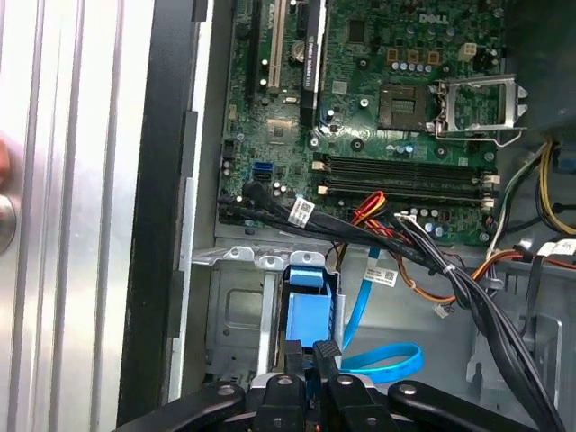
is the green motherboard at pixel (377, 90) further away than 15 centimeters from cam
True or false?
True
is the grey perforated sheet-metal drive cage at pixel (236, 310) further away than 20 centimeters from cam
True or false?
True
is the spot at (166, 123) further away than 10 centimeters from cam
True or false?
True
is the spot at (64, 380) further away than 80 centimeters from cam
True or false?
False
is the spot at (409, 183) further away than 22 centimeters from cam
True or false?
True
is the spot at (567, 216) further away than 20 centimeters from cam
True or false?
True
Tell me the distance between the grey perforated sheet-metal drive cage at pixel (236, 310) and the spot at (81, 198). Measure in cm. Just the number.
18.5
